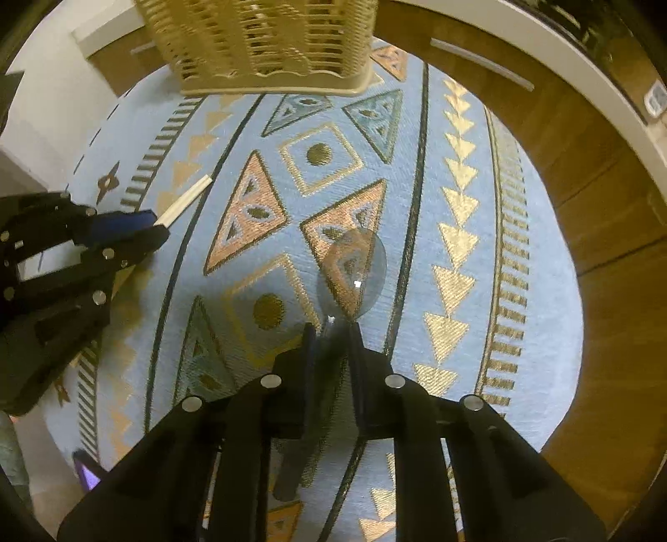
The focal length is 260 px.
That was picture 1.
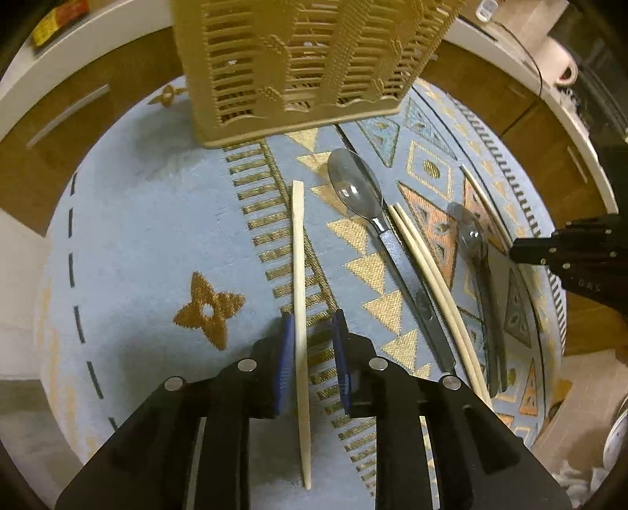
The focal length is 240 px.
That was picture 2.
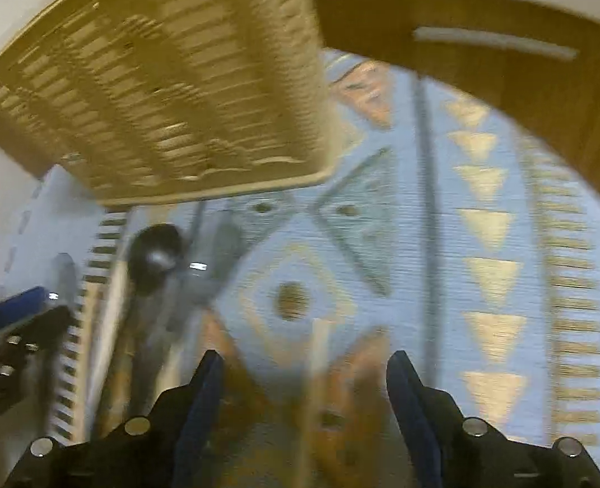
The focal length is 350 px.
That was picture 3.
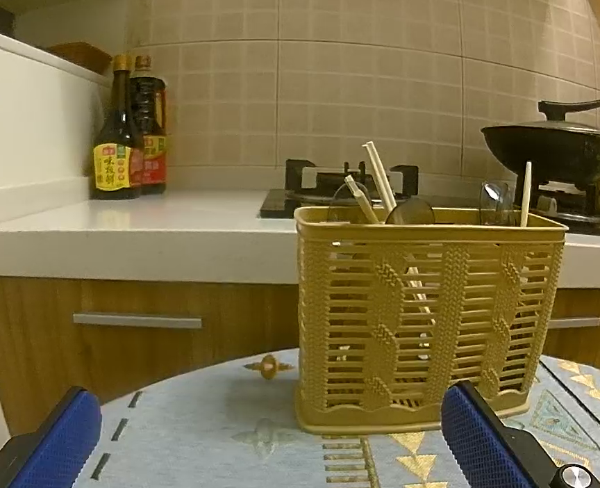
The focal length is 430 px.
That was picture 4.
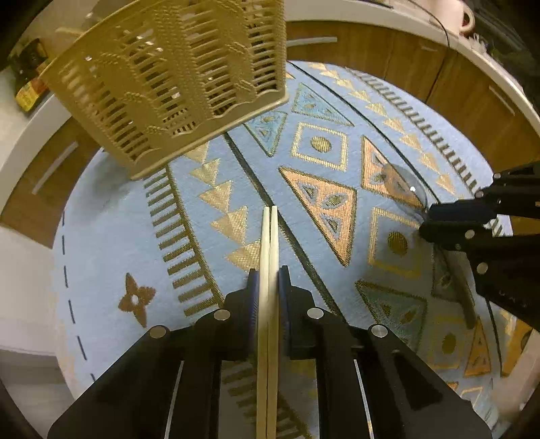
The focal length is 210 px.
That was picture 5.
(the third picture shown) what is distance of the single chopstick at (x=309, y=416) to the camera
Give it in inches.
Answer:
Roughly 5.6 inches.
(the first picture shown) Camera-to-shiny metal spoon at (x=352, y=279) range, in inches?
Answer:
Roughly 5.4 inches from the viewpoint.
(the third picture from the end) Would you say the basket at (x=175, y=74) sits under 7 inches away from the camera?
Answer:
Yes.
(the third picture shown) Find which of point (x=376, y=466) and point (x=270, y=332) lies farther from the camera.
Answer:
My answer is point (x=270, y=332).
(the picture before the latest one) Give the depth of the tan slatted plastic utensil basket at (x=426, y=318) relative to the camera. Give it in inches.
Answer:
That's 10.2 inches.
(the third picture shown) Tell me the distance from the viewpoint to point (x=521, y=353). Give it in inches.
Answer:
I'd say 5.1 inches.
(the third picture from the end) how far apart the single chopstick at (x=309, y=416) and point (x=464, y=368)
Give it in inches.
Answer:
They're about 2.9 inches apart.
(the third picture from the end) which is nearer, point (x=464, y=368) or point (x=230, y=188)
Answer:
Point (x=464, y=368) is in front.
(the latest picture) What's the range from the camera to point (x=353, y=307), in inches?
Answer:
It's 4.7 inches away.
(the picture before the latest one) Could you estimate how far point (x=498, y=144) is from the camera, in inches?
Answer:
I'd estimate 29.4 inches.
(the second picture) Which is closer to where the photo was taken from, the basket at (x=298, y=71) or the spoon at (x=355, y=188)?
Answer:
It looks like the basket is nearer.
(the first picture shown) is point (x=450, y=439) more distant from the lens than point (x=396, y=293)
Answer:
No.
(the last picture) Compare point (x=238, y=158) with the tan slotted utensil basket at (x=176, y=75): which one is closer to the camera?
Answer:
The tan slotted utensil basket at (x=176, y=75) is closer.
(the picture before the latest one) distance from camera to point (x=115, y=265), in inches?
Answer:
Roughly 15.6 inches.
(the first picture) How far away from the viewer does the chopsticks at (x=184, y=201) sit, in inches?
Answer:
5.8 inches or so.
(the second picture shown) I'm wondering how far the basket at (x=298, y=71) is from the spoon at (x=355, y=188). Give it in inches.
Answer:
Around 3.5 inches.
